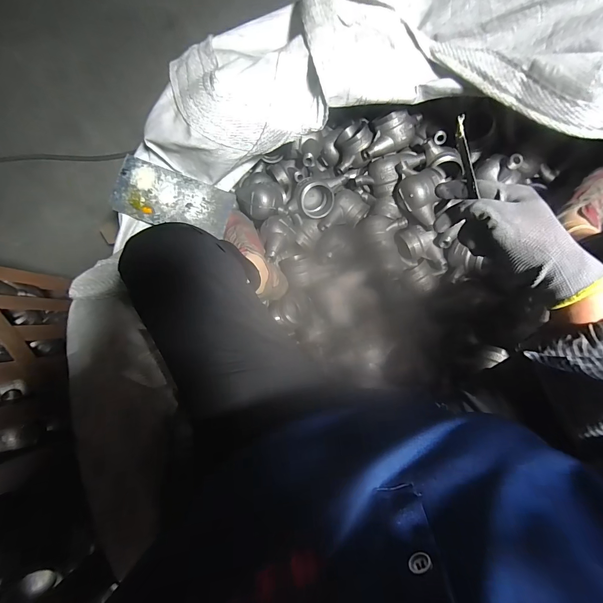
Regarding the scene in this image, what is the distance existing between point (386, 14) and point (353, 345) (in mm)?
617

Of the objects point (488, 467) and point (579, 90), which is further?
point (579, 90)

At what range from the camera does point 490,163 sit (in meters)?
0.641

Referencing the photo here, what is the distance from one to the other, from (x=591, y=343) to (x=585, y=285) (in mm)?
49

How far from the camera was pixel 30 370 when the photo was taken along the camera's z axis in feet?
2.009

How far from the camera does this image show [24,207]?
1009 mm

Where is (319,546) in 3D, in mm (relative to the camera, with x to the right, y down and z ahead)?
(9, 127, 169)

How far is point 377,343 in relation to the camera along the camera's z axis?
0.659 metres

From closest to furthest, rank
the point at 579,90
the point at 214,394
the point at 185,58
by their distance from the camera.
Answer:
the point at 214,394 → the point at 579,90 → the point at 185,58

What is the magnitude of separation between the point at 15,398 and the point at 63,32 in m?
1.209

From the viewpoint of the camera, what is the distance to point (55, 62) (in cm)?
108.5

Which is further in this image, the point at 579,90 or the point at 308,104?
the point at 308,104

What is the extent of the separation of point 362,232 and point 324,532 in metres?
0.653

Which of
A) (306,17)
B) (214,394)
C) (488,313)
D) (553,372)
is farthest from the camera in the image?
(488,313)

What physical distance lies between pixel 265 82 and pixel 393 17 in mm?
278

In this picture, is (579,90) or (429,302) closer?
(579,90)

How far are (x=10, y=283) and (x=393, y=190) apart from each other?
2.940ft

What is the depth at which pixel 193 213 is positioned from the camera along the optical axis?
667mm

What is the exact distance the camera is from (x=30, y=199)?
3.315 feet

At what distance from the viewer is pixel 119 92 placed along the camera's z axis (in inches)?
44.12

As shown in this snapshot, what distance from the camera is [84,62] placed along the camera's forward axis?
1.107 meters

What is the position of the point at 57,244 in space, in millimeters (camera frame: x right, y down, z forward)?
(-816, -190, 1086)

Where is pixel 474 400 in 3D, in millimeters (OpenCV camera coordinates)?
(209, 121, 395)
